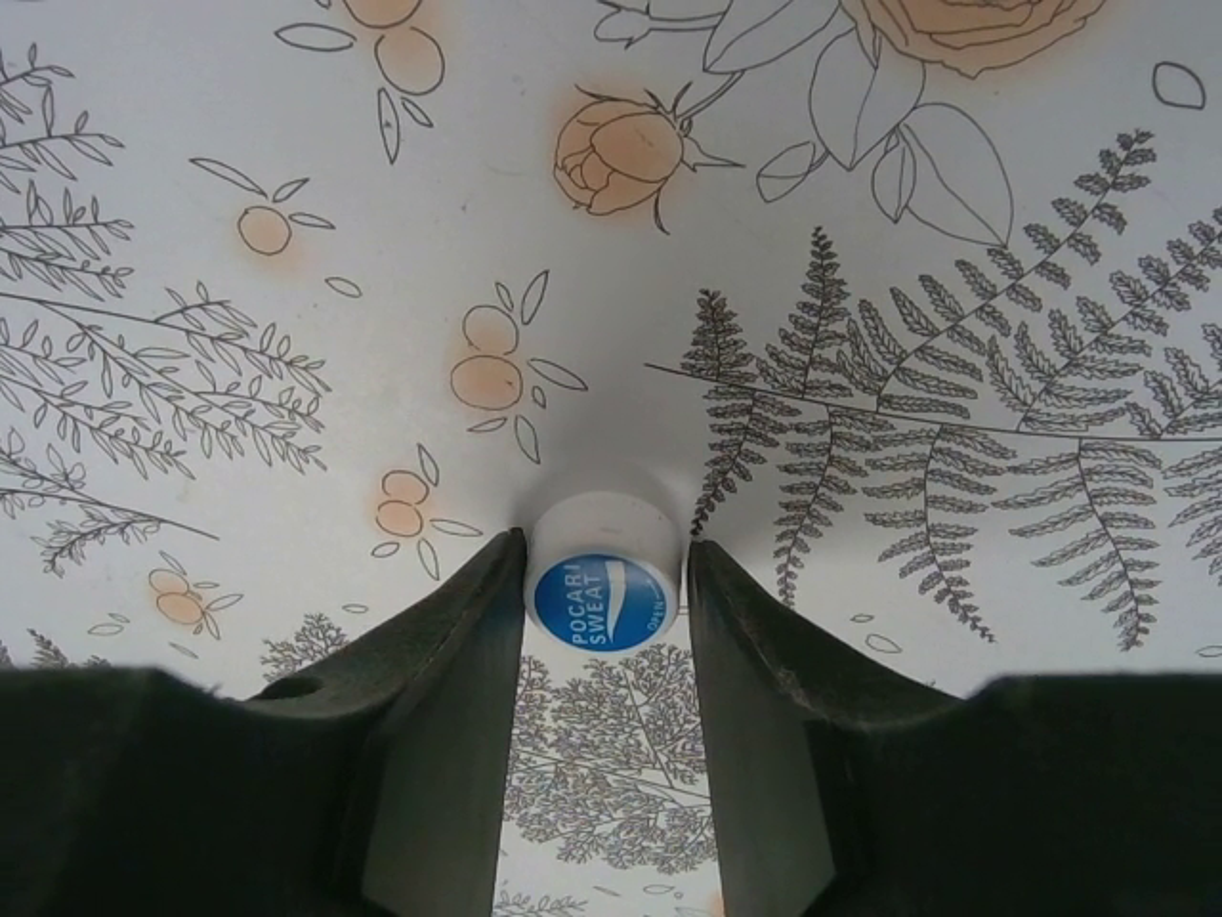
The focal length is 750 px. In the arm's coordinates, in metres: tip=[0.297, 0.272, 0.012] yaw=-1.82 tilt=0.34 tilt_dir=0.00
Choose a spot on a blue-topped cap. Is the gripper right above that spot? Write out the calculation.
Blue-topped cap: at (600, 595)
Where the gripper would land: (605, 552)
Offset right in the image ≈ 0.000 m
Offset up in the image ≈ 0.003 m
Image right, in the arm's axes = (cos(yaw), sin(yaw)) = (cos(-1.82), sin(-1.82)) = (-0.247, -0.969)
Image up, in the arm's axes = (-sin(yaw), cos(yaw)) = (0.969, -0.247)
Move = offset right · image right + offset up · image up = 0.000 · (-0.247, -0.969) + 0.003 · (0.969, -0.247) = (0.003, -0.001) m
Goal = tip + move = (0.297, 0.272) + (0.003, -0.001) = (0.300, 0.271) m
Length of the move = √(0.003² + (-0.001)²) = 0.003 m
Lined up (within 0.02 m)? 0.003 < 0.02, so yes
